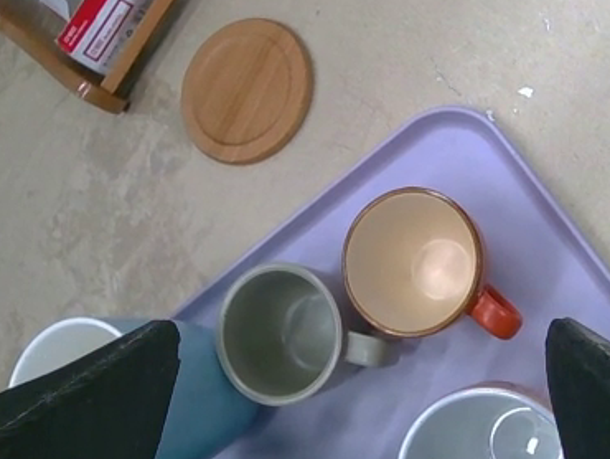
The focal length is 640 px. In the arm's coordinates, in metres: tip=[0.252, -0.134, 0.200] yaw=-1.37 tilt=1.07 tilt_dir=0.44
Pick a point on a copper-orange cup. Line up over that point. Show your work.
Copper-orange cup: pixel (414, 251)
Spot straight below the gripper: (519, 344)
Gap right in the picture ≈ -0.047 m
Gap up in the picture ≈ 0.045 m
Picture right, in the arm's axes = (cos(yaw), sin(yaw)) = (cos(-1.37), sin(-1.37)) = (0.199, -0.980)
Picture up, in the arm's axes = (-sin(yaw), cos(yaw)) = (0.980, 0.199)
Move = gap right × picture right + gap up × picture up = -0.047 × (0.199, -0.980) + 0.045 × (0.980, 0.199) = (0.035, 0.055) m
Target = tip + move = (0.252, -0.134) + (0.035, 0.055) = (0.287, -0.079) m
Distance to move = √(0.035² + 0.055²) = 0.065 m
Already lined up (within 0.02 m)? 0.065 ≥ 0.02, so no
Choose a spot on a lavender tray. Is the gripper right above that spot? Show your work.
Lavender tray: pixel (323, 446)
Spot straight below the gripper: (519, 344)
Gap right in the picture ≈ -0.106 m
Gap up in the picture ≈ -0.053 m
Picture right, in the arm's axes = (cos(yaw), sin(yaw)) = (cos(-1.37), sin(-1.37)) = (0.199, -0.980)
Picture up, in the arm's axes = (-sin(yaw), cos(yaw)) = (0.980, 0.199)
Move = gap right × picture right + gap up × picture up = -0.106 × (0.199, -0.980) + (-0.053) × (0.980, 0.199) = (-0.073, 0.093) m
Target = tip + move = (0.252, -0.134) + (-0.073, 0.093) = (0.179, -0.041) m
Distance to move = √((-0.073)² + 0.093²) = 0.118 m
Lined up (within 0.02 m)? 0.118 ≥ 0.02, so no
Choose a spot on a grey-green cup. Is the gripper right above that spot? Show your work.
Grey-green cup: pixel (286, 342)
Spot straight below the gripper: (519, 344)
Gap right in the picture ≈ -0.123 m
Gap up in the picture ≈ 0.002 m
Picture right, in the arm's axes = (cos(yaw), sin(yaw)) = (cos(-1.37), sin(-1.37)) = (0.199, -0.980)
Picture up, in the arm's axes = (-sin(yaw), cos(yaw)) = (0.980, 0.199)
Move = gap right × picture right + gap up × picture up = -0.123 × (0.199, -0.980) + 0.002 × (0.980, 0.199) = (-0.023, 0.121) m
Target = tip + move = (0.252, -0.134) + (-0.023, 0.121) = (0.229, -0.013) m
Distance to move = √((-0.023)² + 0.121²) = 0.123 m
Lined up (within 0.02 m)? 0.123 ≥ 0.02, so no
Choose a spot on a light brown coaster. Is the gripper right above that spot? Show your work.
Light brown coaster: pixel (249, 78)
Spot straight below the gripper: (519, 344)
Gap right in the picture ≈ -0.155 m
Gap up in the picture ≈ 0.157 m
Picture right, in the arm's axes = (cos(yaw), sin(yaw)) = (cos(-1.37), sin(-1.37)) = (0.199, -0.980)
Picture up, in the arm's axes = (-sin(yaw), cos(yaw)) = (0.980, 0.199)
Move = gap right × picture right + gap up × picture up = -0.155 × (0.199, -0.980) + 0.157 × (0.980, 0.199) = (0.123, 0.183) m
Target = tip + move = (0.252, -0.134) + (0.123, 0.183) = (0.375, 0.049) m
Distance to move = √(0.123² + 0.183²) = 0.220 m
Lined up (within 0.02 m)? 0.220 ≥ 0.02, so no
